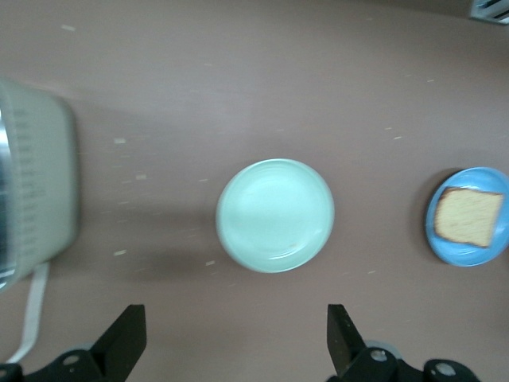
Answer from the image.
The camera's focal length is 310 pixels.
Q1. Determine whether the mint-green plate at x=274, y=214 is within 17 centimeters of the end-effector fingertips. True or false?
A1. False.

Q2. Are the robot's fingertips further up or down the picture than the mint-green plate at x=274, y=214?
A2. Down.

